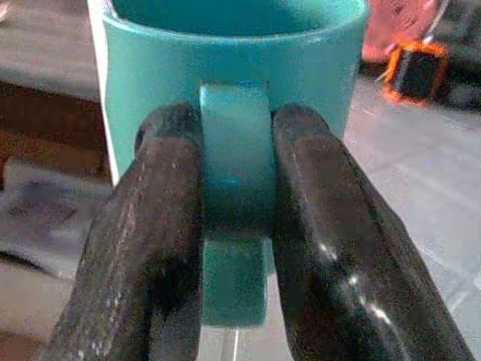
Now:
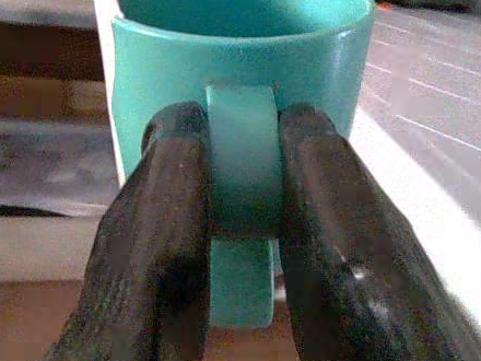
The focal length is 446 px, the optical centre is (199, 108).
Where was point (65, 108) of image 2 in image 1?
[97, 167]
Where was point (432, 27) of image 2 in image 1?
[460, 134]
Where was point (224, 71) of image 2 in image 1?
moved
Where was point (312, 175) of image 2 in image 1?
on the gripper
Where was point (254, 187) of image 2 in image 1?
moved
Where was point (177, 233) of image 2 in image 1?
on the gripper
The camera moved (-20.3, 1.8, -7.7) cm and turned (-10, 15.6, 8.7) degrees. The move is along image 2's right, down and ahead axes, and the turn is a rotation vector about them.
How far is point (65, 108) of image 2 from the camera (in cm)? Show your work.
Same point in image 1: (97, 167)
Lens distortion: small
With the camera's turn undone = (97, 167) rotated by (10, -15.6, -8.7) degrees = (-35, 117)
Shift in x = -35 - 65 = -100 px
Pixels from centre = -35 - 199 = -234 px
Depth = (focal length * move right - pixels from centre * move ahead) / shift = (446 * (-20.3) - (-234) * (-7.7)) / (-100) = (-9053.8 - 1801.8) / (-100) = -10855.6 / (-100) = 108.6 cm
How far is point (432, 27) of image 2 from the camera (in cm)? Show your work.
Same point in image 1: (460, 134)
Lens distortion: small
With the camera's turn undone = (460, 134) rotated by (10, -15.6, -8.7) degrees = (314, 30)
Shift in x = 314 - 432 = -118 px
Pixels from centre = 314 - 199 = 115 px
Depth = (focal length * move right - pixels from centre * move ahead) / shift = (446 * (-20.3) - 115 * (-7.7)) / (-118) = (-9053.8 - (-885.5)) / (-118) = -8168.3 / (-118) = 69.2 cm
